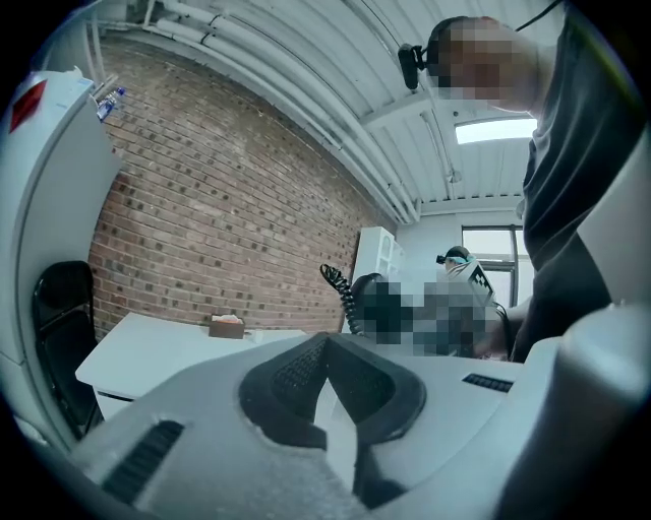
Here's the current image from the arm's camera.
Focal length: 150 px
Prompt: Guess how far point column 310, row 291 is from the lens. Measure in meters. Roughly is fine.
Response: 1.4 m

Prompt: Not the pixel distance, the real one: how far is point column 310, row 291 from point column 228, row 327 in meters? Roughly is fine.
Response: 0.8 m

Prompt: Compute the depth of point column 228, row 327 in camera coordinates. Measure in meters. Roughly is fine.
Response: 0.7 m

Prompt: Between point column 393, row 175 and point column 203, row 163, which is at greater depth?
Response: point column 393, row 175

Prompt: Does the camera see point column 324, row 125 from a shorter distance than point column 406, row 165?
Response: yep

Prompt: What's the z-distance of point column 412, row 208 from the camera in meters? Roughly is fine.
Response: 2.1 m

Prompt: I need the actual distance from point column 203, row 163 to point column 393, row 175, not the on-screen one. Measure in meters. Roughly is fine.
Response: 1.8 m

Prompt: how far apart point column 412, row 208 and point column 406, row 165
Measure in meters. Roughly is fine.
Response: 0.6 m

